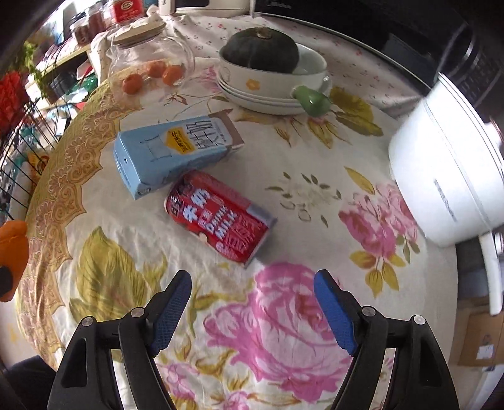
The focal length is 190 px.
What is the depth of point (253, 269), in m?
0.174
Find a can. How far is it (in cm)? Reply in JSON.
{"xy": [220, 220], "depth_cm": 13.7}
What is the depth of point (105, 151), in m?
0.195
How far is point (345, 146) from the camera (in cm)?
23.7
